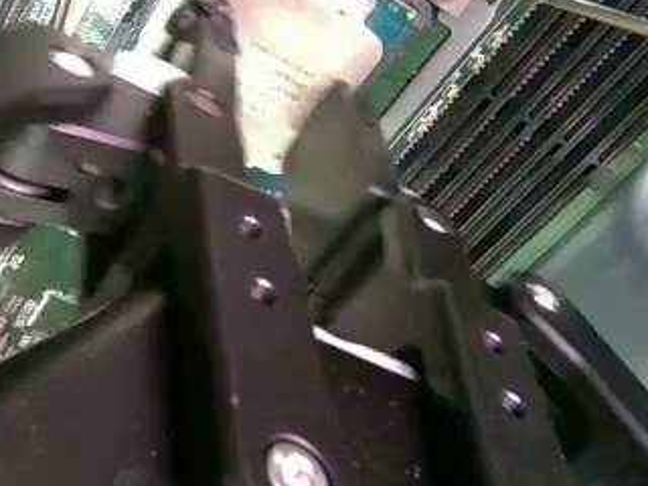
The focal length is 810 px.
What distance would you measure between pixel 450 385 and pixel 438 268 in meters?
0.024

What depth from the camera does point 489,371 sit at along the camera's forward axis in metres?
0.096

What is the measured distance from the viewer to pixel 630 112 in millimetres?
180

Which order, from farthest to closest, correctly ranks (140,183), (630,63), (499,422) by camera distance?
(630,63) > (140,183) > (499,422)

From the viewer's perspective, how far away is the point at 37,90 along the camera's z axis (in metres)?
0.099

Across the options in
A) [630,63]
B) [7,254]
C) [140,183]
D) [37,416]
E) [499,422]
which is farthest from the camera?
[7,254]

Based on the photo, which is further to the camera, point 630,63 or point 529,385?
point 630,63

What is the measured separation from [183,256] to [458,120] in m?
0.104

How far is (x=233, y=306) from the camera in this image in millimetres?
80

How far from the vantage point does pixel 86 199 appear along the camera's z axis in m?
0.109

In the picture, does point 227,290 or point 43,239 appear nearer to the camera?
point 227,290

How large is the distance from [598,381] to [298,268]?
0.047 m

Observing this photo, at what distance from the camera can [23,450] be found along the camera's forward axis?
6.3 centimetres

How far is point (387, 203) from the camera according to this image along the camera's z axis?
4.98 inches

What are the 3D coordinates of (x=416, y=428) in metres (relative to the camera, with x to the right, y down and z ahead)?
(0.010, 0.020, 0.093)

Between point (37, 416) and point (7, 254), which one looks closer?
point (37, 416)

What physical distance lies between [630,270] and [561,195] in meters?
0.022

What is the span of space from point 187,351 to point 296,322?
0.47 inches

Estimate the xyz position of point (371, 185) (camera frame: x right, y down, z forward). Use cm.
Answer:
(0.7, -0.9, 13.0)

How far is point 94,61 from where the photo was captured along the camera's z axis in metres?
0.113

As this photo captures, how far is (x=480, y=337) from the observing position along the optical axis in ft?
0.335

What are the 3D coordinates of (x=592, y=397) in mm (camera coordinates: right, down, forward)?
(34, 20, 113)

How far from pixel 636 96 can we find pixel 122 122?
0.117 meters
